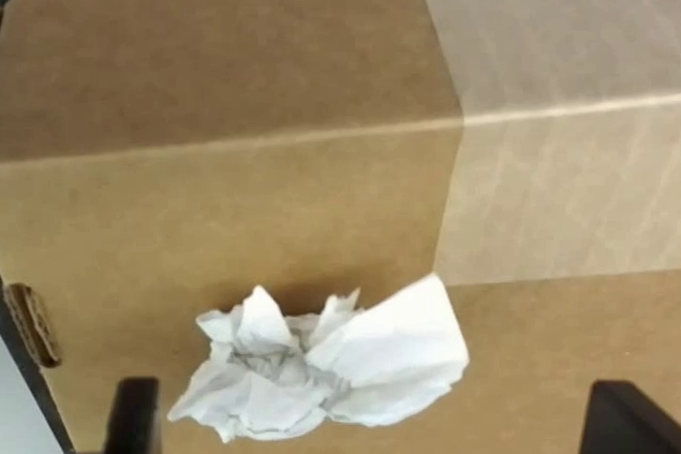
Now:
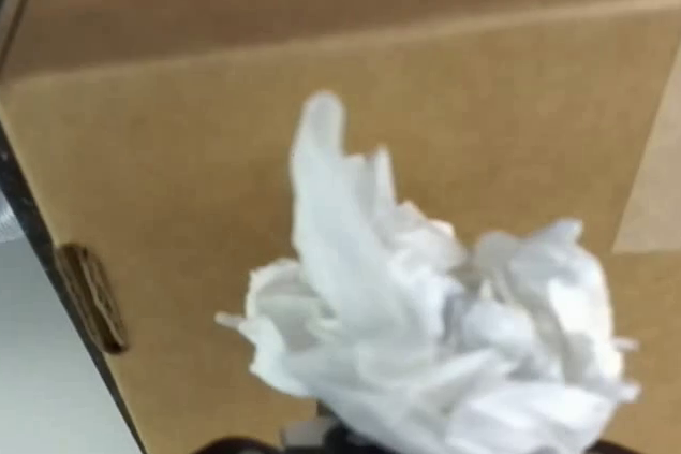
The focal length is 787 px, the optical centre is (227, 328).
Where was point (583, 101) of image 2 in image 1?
[397, 185]
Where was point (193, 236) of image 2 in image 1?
[116, 278]
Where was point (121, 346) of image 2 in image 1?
[55, 361]
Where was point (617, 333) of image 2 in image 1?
hidden
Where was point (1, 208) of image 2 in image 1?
out of view
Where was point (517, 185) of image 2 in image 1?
[356, 241]
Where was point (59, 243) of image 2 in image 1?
[8, 283]
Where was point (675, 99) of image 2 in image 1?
[458, 184]
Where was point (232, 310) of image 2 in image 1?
[145, 334]
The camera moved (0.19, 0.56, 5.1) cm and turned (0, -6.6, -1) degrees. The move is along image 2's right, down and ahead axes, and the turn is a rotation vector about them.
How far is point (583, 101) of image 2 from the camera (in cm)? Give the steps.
Match in image 1: (397, 185)
Lens distortion: small
With the camera's turn undone = (397, 185) rotated by (0, 6.6, 1) degrees = (497, 184)
Shift in x = 497 − 583 = -86 px
Pixels from centre = 497 − 227 = 270 px
Depth = (focal length × move right − pixels from centre × move ahead) ÷ shift = (787 × 0.19 − 270 × 5.1) ÷ (-86) = (149.53 − 1377) ÷ (-86) = -1227.47 ÷ (-86) = 14.3 cm
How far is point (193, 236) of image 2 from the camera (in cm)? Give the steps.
Match in image 1: (116, 278)
Lens distortion: small
With the camera's turn undone = (116, 278) rotated by (0, 6.6, 1) degrees = (208, 277)
Shift in y = 277 − 236 = 41 px
Pixels from centre = 277 − 328 = -51 px
Depth = (focal length × move down − pixels from centre × move ahead) ÷ shift = (787 × 0.56 − (-51) × 5.1) ÷ 41 = (440.72 − (-260.1)) ÷ 41 = 700.82 ÷ 41 = 17.1 cm
